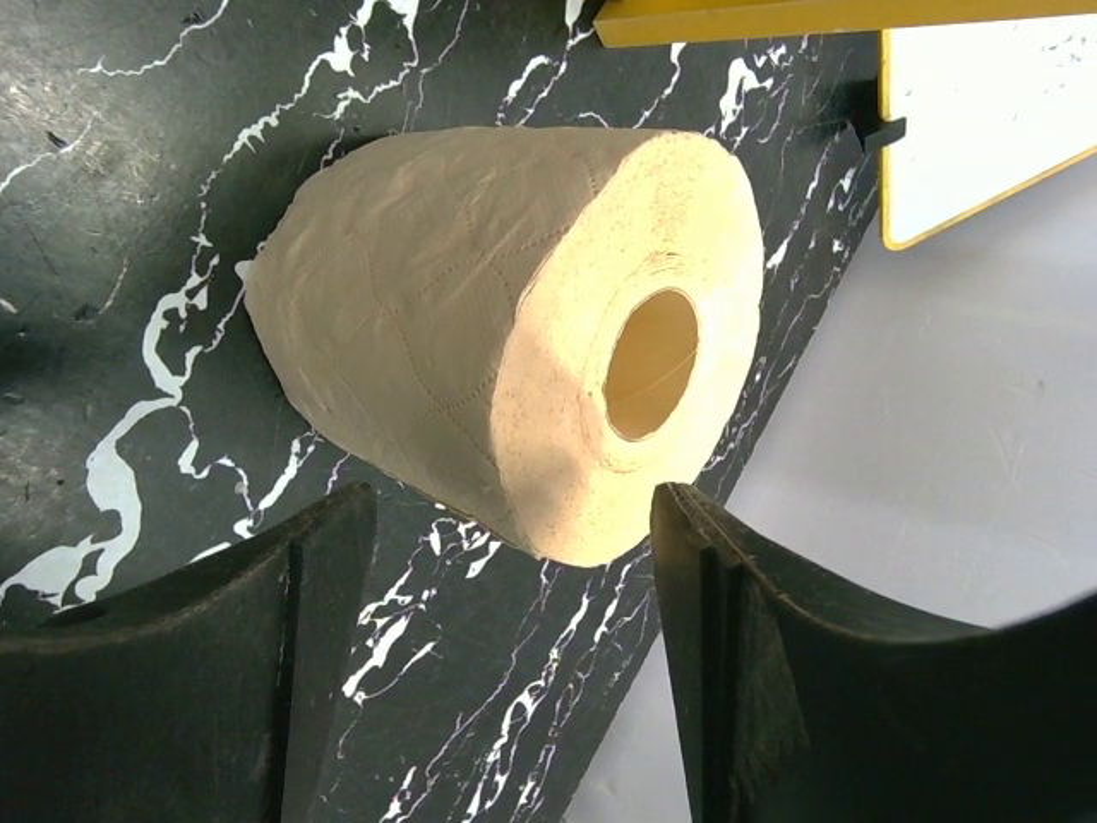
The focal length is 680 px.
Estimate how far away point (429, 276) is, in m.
0.146
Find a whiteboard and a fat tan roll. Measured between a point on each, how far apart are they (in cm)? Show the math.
Whiteboard: pixel (996, 98), depth ≈ 46.4 cm
Fat tan roll: pixel (508, 316), depth ≈ 13.2 cm
Difference in the image plane ≈ 37.8 cm
Depth difference = 46.4 - 13.2 = 33.2 cm
Distance = √(difference in the image plane² + depth difference²) = √(37.8² + 33.2²) = 50.3 cm
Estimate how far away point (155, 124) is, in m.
0.167
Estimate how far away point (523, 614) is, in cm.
34.9
